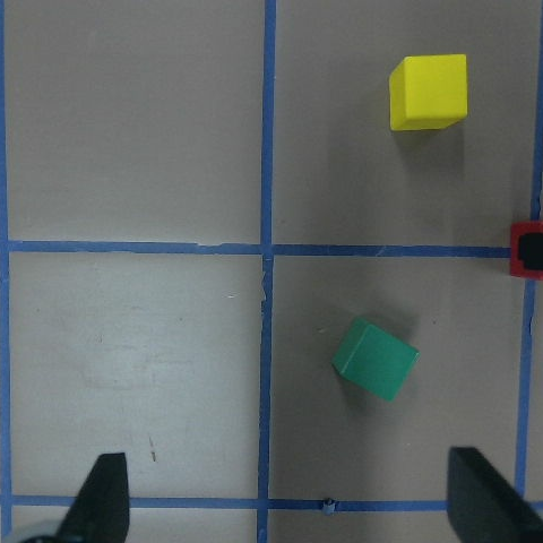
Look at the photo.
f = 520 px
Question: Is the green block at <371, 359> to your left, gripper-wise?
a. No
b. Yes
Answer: a. No

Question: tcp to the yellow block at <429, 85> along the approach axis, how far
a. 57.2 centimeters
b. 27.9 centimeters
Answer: b. 27.9 centimeters

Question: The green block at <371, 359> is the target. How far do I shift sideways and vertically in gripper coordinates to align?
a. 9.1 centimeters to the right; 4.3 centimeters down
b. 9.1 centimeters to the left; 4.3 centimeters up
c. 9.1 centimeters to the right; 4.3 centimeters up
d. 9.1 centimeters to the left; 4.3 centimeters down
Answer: a. 9.1 centimeters to the right; 4.3 centimeters down

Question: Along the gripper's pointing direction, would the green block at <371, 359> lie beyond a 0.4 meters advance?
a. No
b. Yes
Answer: a. No

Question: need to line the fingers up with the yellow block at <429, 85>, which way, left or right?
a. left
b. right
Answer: b. right

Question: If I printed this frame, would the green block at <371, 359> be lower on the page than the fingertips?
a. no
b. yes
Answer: a. no

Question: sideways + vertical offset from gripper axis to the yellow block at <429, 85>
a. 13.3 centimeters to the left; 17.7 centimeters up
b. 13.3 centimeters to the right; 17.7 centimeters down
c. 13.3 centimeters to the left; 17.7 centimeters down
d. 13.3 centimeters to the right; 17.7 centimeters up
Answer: d. 13.3 centimeters to the right; 17.7 centimeters up

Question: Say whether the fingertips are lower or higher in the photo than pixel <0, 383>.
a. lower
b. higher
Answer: a. lower

